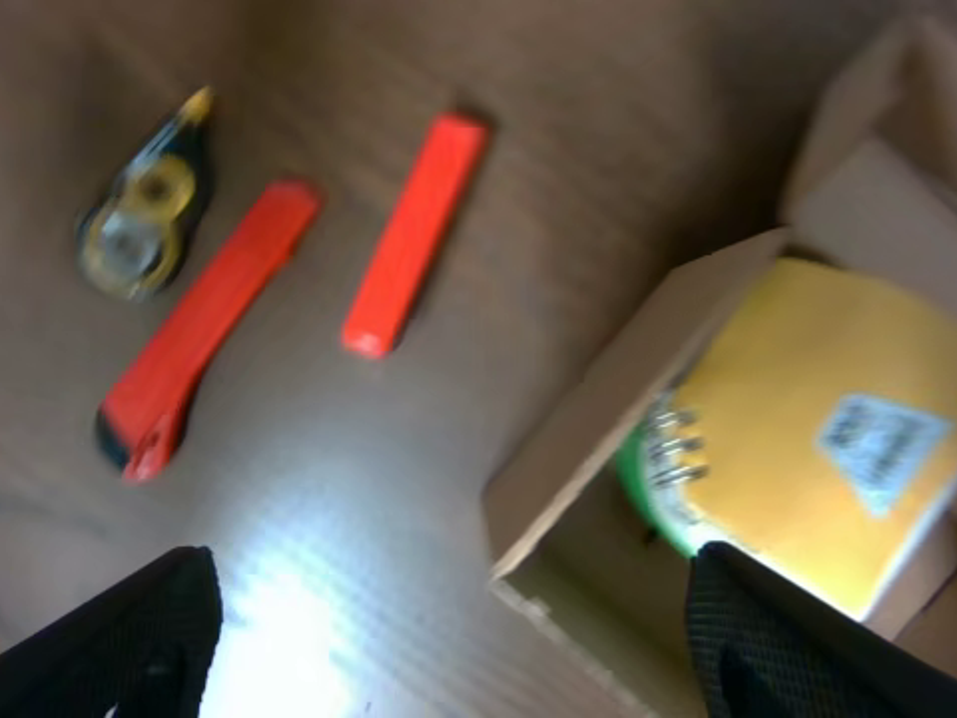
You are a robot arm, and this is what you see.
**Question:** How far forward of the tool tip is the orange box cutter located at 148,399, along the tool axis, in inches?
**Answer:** 6.7

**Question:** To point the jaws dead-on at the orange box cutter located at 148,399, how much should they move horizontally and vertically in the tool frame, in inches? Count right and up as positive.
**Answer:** [-5.1, -2.4]

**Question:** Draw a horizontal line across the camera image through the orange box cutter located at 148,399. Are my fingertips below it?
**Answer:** yes

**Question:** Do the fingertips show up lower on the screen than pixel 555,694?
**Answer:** no

